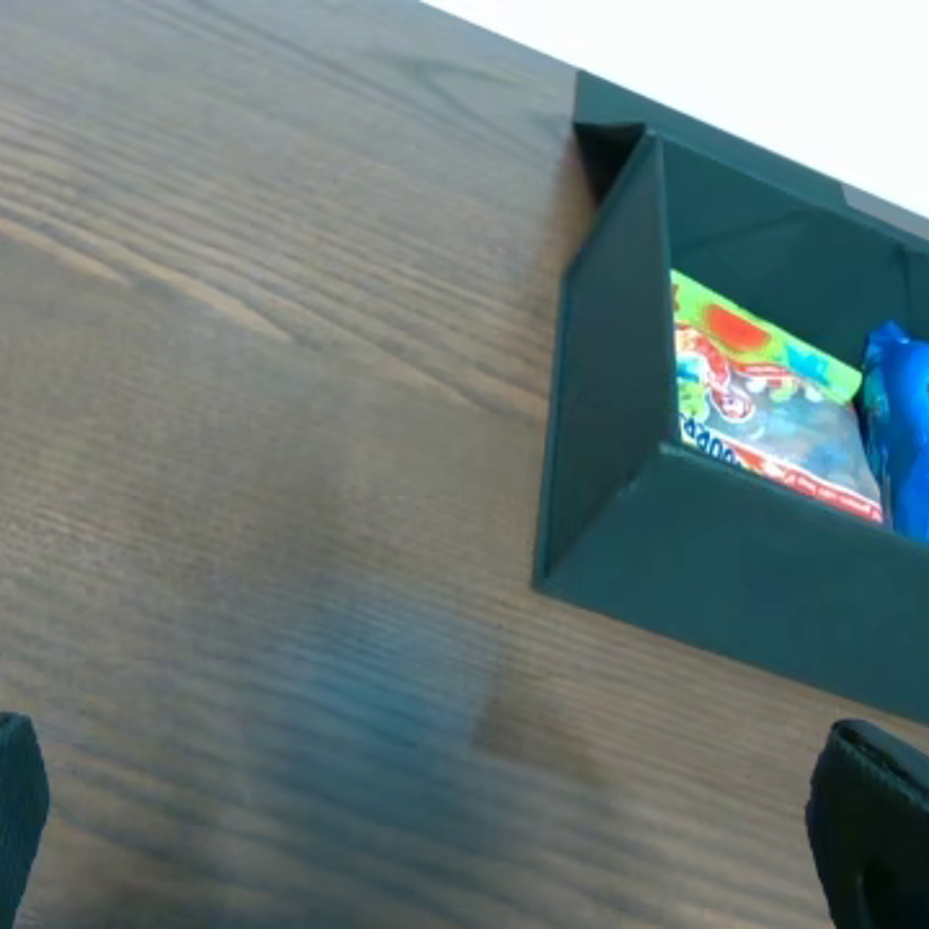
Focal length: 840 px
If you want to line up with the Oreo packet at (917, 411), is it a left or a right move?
Right
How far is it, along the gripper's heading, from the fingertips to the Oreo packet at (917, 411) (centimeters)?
24.3 cm
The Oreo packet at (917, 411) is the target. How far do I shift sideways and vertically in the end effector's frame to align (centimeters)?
Right by 20.1 cm / down by 5.6 cm
